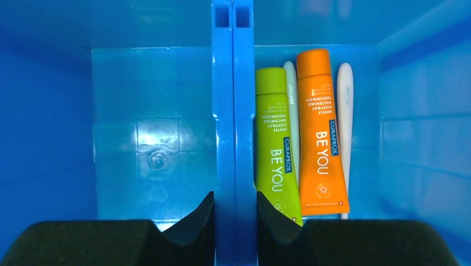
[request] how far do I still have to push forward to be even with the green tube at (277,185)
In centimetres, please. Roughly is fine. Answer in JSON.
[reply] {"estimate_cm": 4}
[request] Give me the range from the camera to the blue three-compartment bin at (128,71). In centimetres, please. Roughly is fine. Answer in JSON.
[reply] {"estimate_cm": 23}
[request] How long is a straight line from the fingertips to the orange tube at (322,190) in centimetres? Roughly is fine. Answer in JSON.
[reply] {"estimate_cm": 10}
